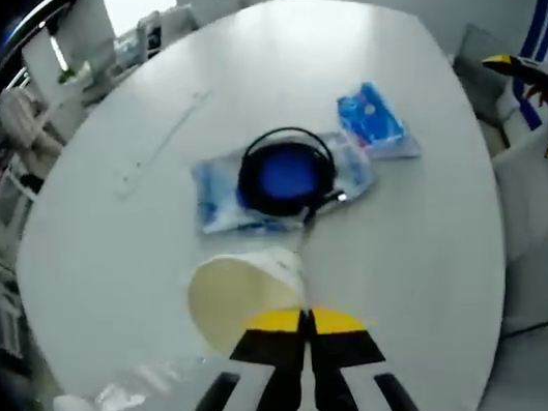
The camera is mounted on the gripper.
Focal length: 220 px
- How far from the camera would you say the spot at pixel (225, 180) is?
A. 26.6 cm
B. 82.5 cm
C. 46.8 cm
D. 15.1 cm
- A
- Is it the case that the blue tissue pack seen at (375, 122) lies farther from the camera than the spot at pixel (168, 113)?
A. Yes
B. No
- B
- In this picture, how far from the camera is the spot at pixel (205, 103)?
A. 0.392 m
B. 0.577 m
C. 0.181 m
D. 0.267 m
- A
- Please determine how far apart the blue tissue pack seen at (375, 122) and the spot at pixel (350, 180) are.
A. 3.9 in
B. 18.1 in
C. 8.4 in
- A
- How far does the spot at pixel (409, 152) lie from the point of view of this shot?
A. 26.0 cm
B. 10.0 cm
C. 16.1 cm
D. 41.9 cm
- A
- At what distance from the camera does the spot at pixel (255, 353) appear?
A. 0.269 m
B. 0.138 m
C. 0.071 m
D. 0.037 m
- C
